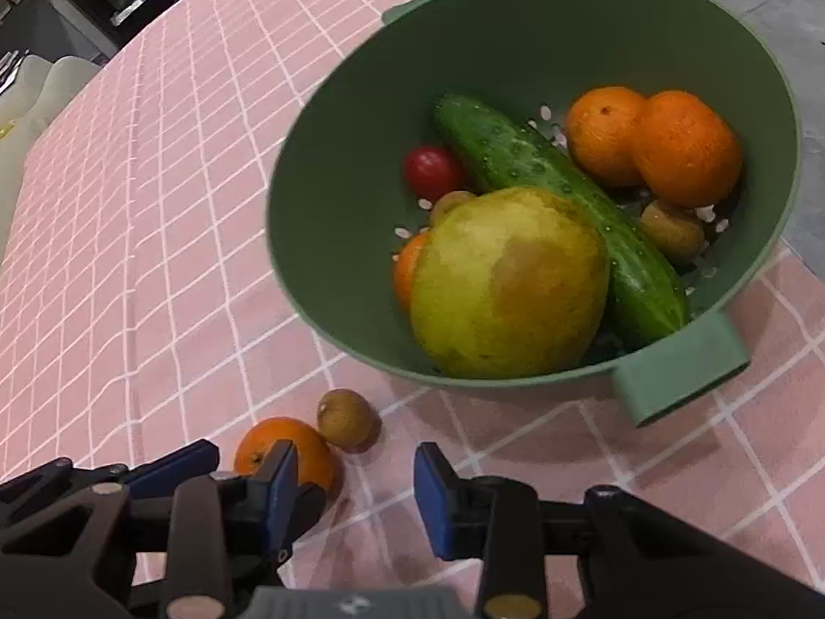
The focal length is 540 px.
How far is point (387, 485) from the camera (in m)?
0.22
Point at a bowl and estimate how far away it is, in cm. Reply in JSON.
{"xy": [292, 202], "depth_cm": 21.5}
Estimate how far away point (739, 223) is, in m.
0.17
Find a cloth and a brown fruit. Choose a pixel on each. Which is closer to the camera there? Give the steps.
Cloth: at (148, 202), depth ~ 44.0 cm
Brown fruit: at (347, 418), depth ~ 22.5 cm
Compare the depths: 22.5 < 44.0
Answer: brown fruit
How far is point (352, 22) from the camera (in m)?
0.41
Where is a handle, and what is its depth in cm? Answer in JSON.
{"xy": [681, 375], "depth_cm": 10.6}
